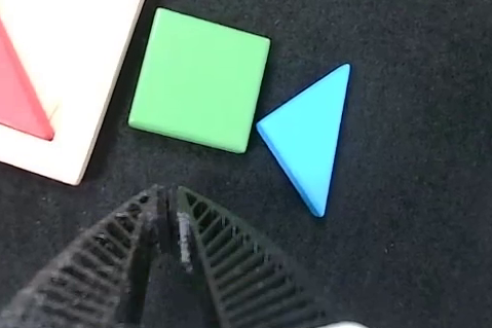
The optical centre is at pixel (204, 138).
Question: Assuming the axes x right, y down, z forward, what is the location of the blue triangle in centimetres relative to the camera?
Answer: (3.0, -0.3, 14.7)

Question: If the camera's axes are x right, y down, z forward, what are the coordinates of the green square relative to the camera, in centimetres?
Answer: (-0.1, -2.2, 14.3)

